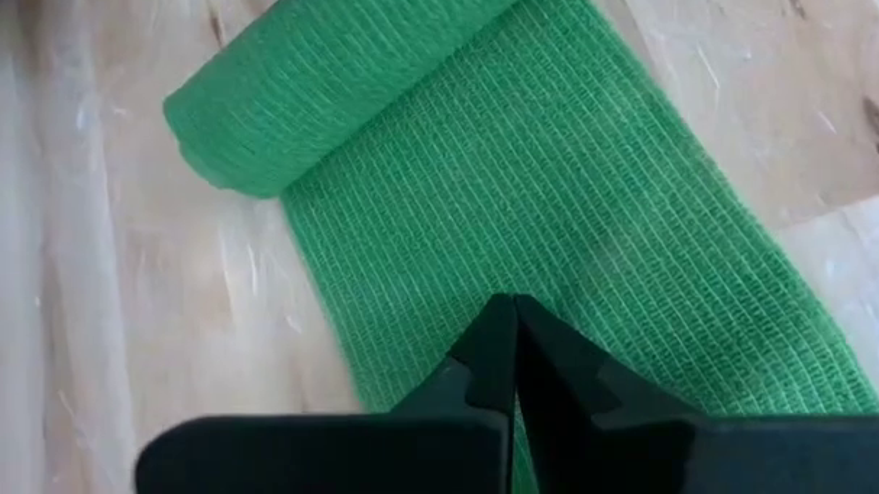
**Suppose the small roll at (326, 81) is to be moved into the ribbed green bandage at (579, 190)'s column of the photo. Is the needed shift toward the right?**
yes

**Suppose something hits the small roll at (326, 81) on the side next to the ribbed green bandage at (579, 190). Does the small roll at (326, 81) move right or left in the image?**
left

